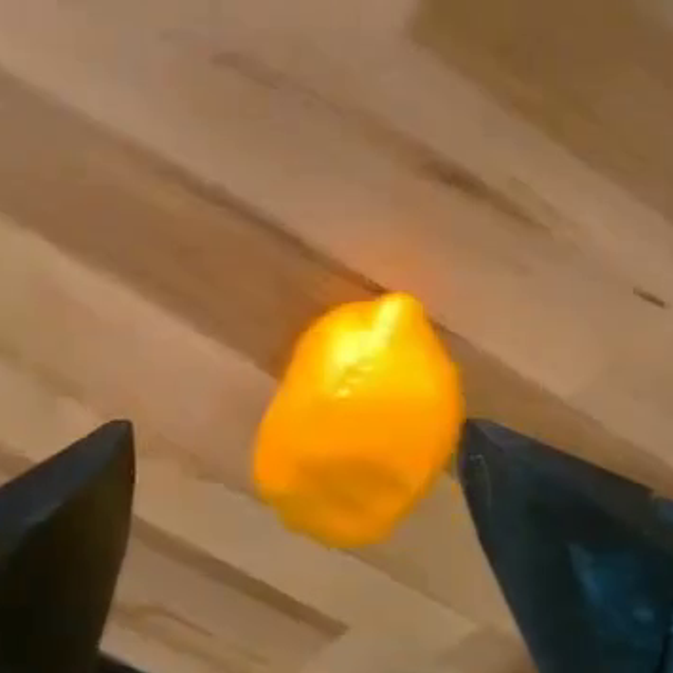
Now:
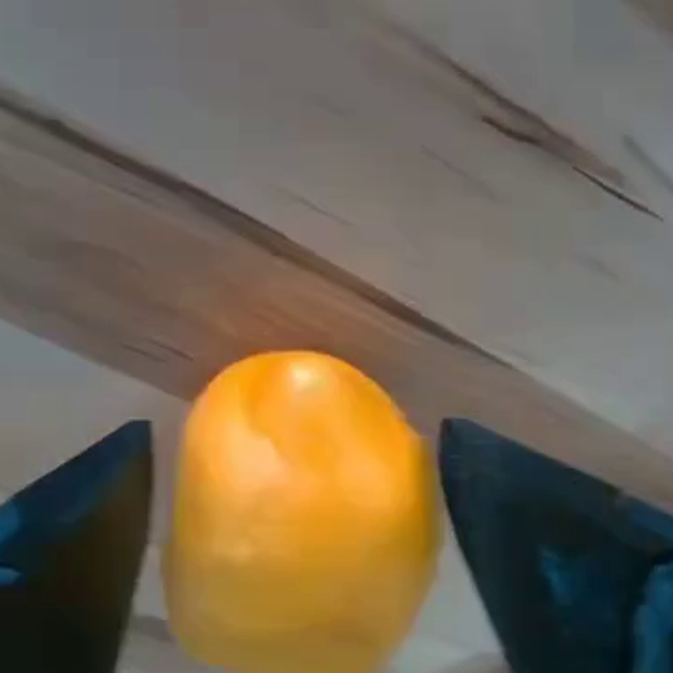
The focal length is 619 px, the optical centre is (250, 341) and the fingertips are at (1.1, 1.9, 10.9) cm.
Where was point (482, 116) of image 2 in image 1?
[420, 166]
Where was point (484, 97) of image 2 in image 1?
[422, 156]
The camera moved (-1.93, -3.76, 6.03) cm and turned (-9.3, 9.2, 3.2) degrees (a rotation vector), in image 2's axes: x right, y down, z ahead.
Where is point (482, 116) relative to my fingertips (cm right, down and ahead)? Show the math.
In image 1: (420, 166)
Lens distortion: small
With the camera's turn undone = (420, 166) rotated by (9.3, -9.2, -3.2) degrees = (311, 51)
Disparity in x = 311 − 482 = -171 px
Pixels from centre = 311 − 250 = 61 px
Depth = (focal length × move right − pixels from centre × move ahead) ÷ disparity = (619 × (-1.93) − 61 × 6.03) ÷ (-171) = (-1194.67 − 367.83) ÷ (-171) = -1562.5 ÷ (-171) = 9.1 cm
Right of the camera = (x − centre x) × depth ÷ focal length = (482 − 250) × 9.1 ÷ 619 = 3.4 cm
Down from the camera = (y − centre y) × depth ÷ focal length = (116 − 341) × 9.1 ÷ 619 = -3.3 cm
Offset = (right, down, depth) − fingertips = (3.4, -3.3, 9.1) − (1.1, 1.9, 10.9) = (2.3, -5.2, -1.8) cm
Would the fingertips close on that exact spot? no
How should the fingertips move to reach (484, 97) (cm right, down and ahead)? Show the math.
In image 1: (422, 156)
Lens distortion: small
With the camera's turn undone = (422, 156) rotated by (9.3, -9.2, -3.2) degrees = (312, 40)
Disparity in x = 312 − 484 = -172 px
Pixels from centre = 312 − 250 = 62 px
Depth = (focal length × move right − pixels from centre × move ahead) ÷ disparity = (619 × (-1.93) − 62 × 6.03) ÷ (-172) = (-1194.67 − 373.86) ÷ (-172) = -1568.53 ÷ (-172) = 9.1 cm
Right of the camera = (x − centre x) × depth ÷ focal length = (484 − 250) × 9.1 ÷ 619 = 3.4 cm
Down from the camera = (y − centre y) × depth ÷ focal length = (97 − 341) × 9.1 ÷ 619 = -3.6 cm
Offset = (right, down, depth) − fingertips = (3.4, -3.6, 9.1) − (1.1, 1.9, 10.9) = (2.3, -5.5, -1.8) cm
Would the fingertips close on that exact spot? no
